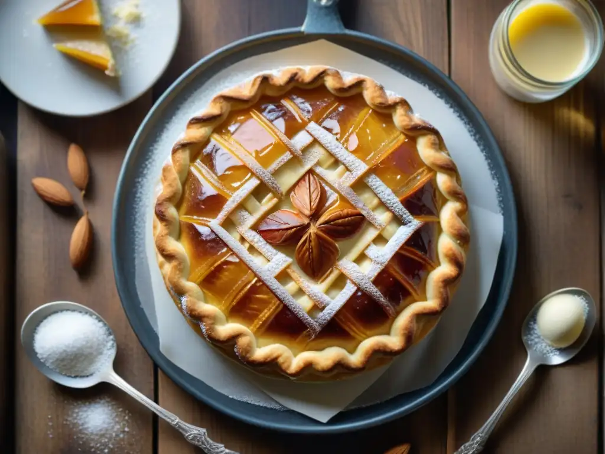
the whole almond at (81, 242) real-world length (centimeters): 2.7
the white parchment paper physical width (centimeters): 16.7
Euclidean the whole almond at (81, 242)–the pile of white sugar at (74, 343) (centimeters): 4.7
